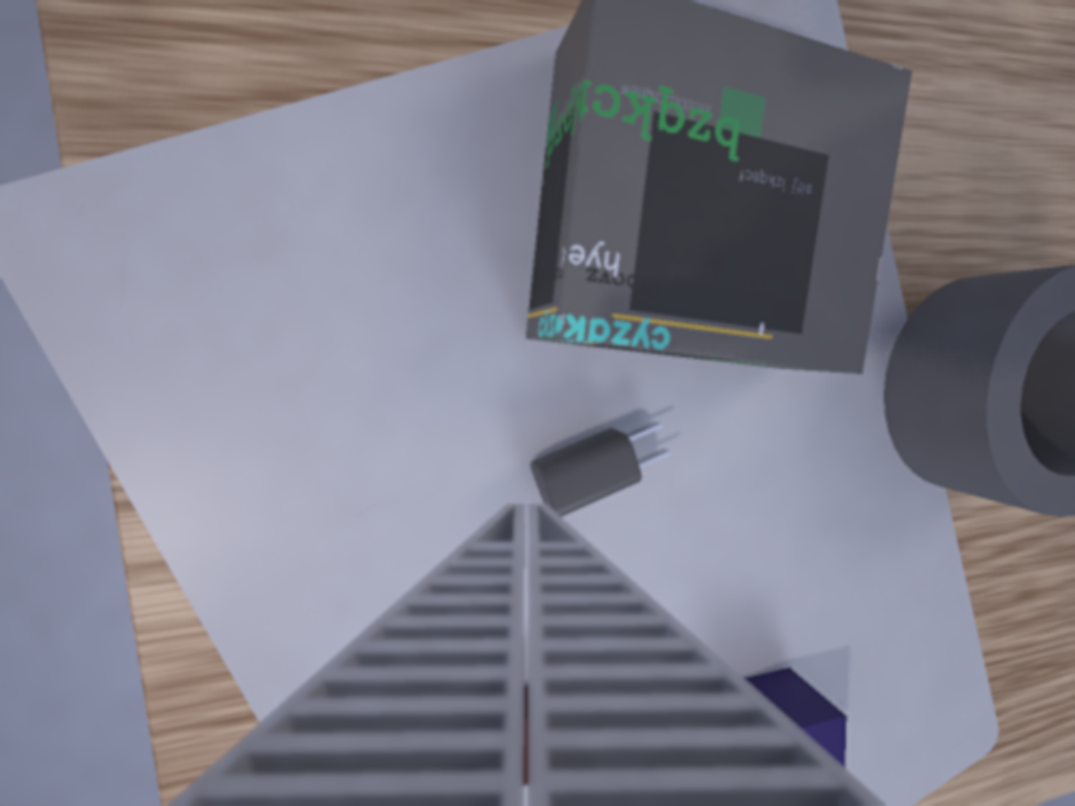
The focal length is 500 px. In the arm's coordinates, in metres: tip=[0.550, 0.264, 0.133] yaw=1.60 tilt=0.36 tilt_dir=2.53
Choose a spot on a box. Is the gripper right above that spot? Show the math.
Box: pixel (713, 188)
Going straight down, the gripper lands at: (462, 424)
Offset right in the picture ≈ 0.082 m
Offset up in the picture ≈ 0.086 m
Picture right, in the arm's axes = (cos(yaw), sin(yaw)) = (cos(1.60), sin(1.60)) = (-0.029, 1.000)
Picture up, in the arm's axes = (-sin(yaw), cos(yaw)) = (-1.000, -0.029)
Move = offset right × picture right + offset up × picture up = 0.082 × (-0.029, 1.000) + 0.086 × (-1.000, -0.029) = (-0.088, 0.080) m
Goal = tip + move = (0.550, 0.264) + (-0.088, 0.080) = (0.462, 0.344) m
Distance to move = √((-0.088)² + 0.080²) = 0.119 m
Lined up (within 0.02 m)? 0.119 ≥ 0.02, so no
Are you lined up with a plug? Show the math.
Plug: pixel (592, 469)
Going straight down, the gripper lands at: (462, 424)
Offset right in the picture ≈ 0.049 m
Offset up in the picture ≈ -0.015 m
Picture right, in the arm's axes = (cos(yaw), sin(yaw)) = (cos(1.60), sin(1.60)) = (-0.029, 1.000)
Picture up, in the arm's axes = (-sin(yaw), cos(yaw)) = (-1.000, -0.029)
Move = offset right × picture right + offset up × picture up = 0.049 × (-0.029, 1.000) + (-0.015) × (-1.000, -0.029) = (0.014, 0.049) m
Goal = tip + move = (0.550, 0.264) + (0.014, 0.049) = (0.564, 0.313) m
Distance to move = √(0.014² + 0.049²) = 0.051 m
Lined up (within 0.02 m)? 0.051 ≥ 0.02, so no
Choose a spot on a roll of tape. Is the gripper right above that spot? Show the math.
Roll of tape: pixel (980, 385)
Going straight down, the gripper lands at: (462, 424)
Offset right in the picture ≈ 0.215 m
Offset up in the picture ≈ 0.016 m
Picture right, in the arm's axes = (cos(yaw), sin(yaw)) = (cos(1.60), sin(1.60)) = (-0.029, 1.000)
Picture up, in the arm's axes = (-sin(yaw), cos(yaw)) = (-1.000, -0.029)
Move = offset right × picture right + offset up × picture up = 0.215 × (-0.029, 1.000) + 0.016 × (-1.000, -0.029) = (-0.022, 0.215) m
Goal = tip + move = (0.550, 0.264) + (-0.022, 0.215) = (0.528, 0.479) m
Distance to move = √((-0.022)² + 0.215²) = 0.216 m
Lined up (within 0.02 m)? 0.216 ≥ 0.02, so no
